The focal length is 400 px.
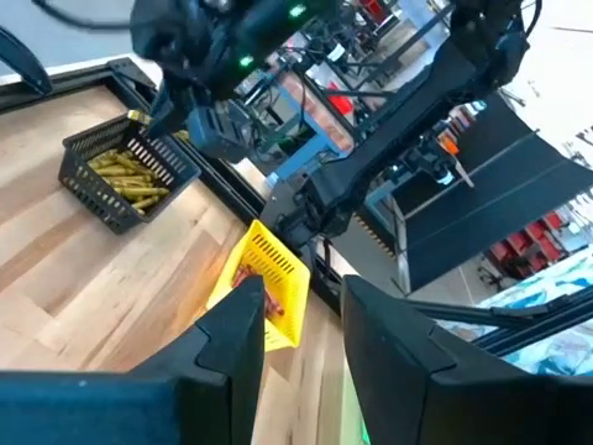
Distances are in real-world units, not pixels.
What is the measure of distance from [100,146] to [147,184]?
7.2 cm

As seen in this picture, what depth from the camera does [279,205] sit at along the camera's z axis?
2.284 feet

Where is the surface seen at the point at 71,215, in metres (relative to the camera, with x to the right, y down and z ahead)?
(-0.228, -0.007, 0.389)

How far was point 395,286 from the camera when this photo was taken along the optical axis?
141.65 inches

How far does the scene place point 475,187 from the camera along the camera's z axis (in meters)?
4.04

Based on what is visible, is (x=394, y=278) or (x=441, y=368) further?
(x=394, y=278)

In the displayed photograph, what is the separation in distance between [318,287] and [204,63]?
434 mm

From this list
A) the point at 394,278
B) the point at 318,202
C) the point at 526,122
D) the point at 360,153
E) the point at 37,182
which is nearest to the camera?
the point at 37,182

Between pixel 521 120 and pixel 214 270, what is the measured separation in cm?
432.9

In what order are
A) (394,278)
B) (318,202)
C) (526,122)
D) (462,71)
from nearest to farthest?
(462,71)
(318,202)
(394,278)
(526,122)

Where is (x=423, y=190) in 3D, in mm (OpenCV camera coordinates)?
(1407, -352, 4573)

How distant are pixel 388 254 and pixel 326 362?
3494 mm

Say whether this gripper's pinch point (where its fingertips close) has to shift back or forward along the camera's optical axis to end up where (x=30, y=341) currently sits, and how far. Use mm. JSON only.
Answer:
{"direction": "forward", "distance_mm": 183}

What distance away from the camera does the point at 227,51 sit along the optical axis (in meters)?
0.33

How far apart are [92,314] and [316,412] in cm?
30.4

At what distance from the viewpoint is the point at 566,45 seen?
3.78 meters

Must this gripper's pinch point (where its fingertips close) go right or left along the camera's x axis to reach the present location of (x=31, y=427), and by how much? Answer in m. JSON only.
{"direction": "left", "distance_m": 0.026}

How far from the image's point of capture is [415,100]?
51.8cm

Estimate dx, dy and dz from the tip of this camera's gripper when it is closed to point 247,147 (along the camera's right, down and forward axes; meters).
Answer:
(-0.047, -0.087, 0.247)

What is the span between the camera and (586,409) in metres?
0.04

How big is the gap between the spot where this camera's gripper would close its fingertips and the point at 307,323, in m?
0.51

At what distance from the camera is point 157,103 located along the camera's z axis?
0.39m

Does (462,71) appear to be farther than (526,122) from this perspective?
No

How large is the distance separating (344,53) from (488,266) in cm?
374.1

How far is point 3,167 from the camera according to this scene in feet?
1.18

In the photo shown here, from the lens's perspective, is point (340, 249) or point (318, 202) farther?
point (340, 249)

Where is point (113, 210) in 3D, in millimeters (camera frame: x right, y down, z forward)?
(-189, -12, 401)
